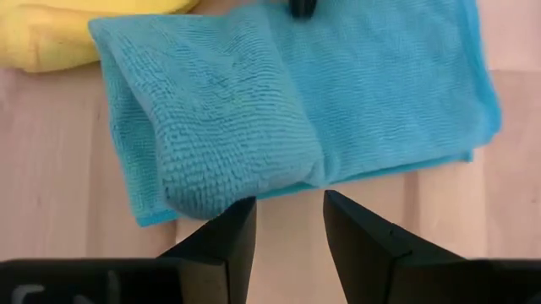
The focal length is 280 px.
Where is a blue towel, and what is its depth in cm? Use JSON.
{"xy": [269, 105], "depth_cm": 12.0}
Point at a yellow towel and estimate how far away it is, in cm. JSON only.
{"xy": [46, 40], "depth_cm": 14.1}
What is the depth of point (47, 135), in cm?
14.7
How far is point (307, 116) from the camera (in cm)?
14.7
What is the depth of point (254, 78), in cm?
12.5
